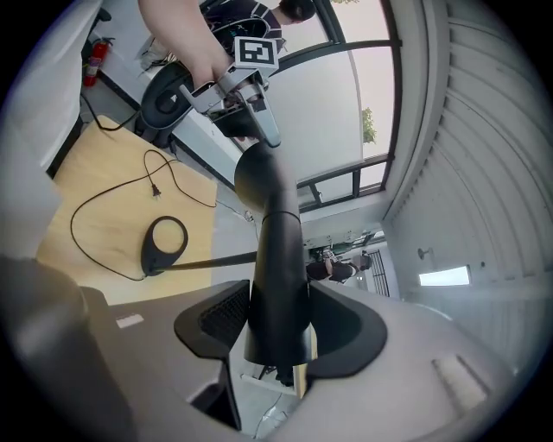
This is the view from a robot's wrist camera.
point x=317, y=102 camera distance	1.162 metres
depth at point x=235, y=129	0.211 metres
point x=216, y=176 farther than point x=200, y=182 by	1.125 metres
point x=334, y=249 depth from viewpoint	3.936 metres
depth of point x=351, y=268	1.591 metres
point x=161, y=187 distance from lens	0.377 metres
